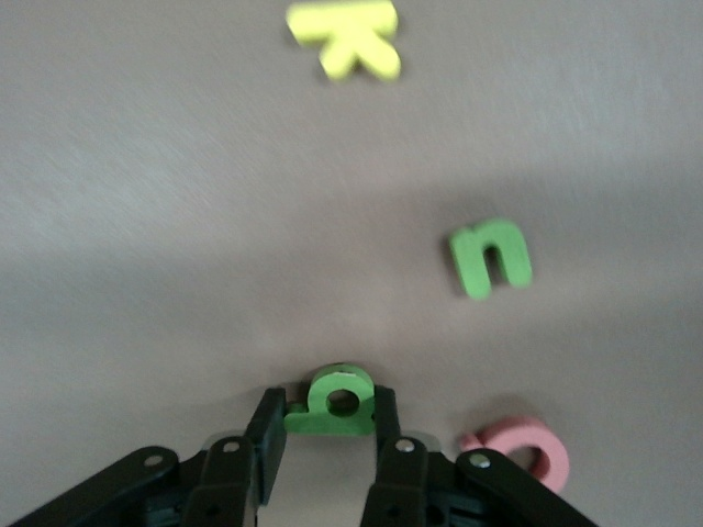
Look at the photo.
Please tell me the depth of the point @ <335, 401> as seen from the camera. Answer in millimetres. I'd say 156 millimeters.
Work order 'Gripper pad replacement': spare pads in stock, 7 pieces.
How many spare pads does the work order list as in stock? The work order lists 7 pieces in stock.
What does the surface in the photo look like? It is a plain, smooth grey surface with a slight sheen.
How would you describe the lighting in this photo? The lighting is dim and soft, with faint highlights and gentle shadows on the surface.
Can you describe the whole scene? A black two-fingered gripper reaches in from the bottom edge, with a green looped piece between its fingers. A yellow letter k, a green letter n and a pink curved piece partly hidden by the gripper are also on the plain grey surface.
How far are pixel <277, 489> and the point @ <335, 401> from each other? Answer in millimetres. About 46 millimeters apart.
